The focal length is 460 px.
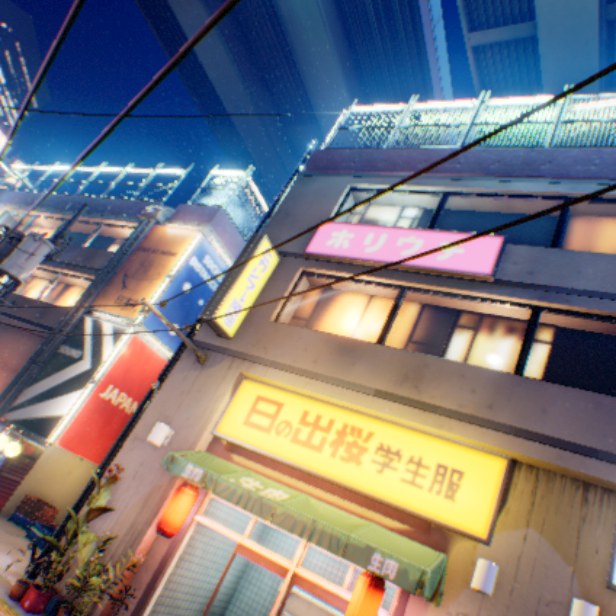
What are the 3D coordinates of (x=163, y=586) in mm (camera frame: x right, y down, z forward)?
(-2621, 5107, 8468)

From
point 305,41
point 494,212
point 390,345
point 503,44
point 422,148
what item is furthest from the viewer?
point 305,41

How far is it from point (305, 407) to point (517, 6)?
19713 millimetres

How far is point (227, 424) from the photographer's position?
9.70 meters

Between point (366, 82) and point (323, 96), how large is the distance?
2588mm

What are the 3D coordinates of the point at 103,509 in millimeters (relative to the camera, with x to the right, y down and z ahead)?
(-3827, 3819, 8869)

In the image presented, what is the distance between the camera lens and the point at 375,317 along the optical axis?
10573 millimetres

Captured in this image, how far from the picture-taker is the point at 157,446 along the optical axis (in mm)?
9876

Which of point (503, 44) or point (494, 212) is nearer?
point (494, 212)

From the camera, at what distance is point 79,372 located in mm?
16137

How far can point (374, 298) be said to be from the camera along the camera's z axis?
10.9 m

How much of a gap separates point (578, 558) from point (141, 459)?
815cm

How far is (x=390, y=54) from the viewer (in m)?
24.9

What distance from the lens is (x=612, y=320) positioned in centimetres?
797

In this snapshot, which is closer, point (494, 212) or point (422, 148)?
point (494, 212)

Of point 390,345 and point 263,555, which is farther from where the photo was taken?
point 390,345

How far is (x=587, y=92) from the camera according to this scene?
19083 mm

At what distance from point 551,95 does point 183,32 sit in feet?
73.2

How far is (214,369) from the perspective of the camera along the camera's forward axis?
1058 centimetres

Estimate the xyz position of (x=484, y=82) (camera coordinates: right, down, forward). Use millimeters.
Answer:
(8688, -10989, 22716)

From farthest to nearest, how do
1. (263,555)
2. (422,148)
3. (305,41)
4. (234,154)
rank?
(234,154) > (305,41) > (422,148) > (263,555)

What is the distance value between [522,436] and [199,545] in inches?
263

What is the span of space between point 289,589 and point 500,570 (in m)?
3.39
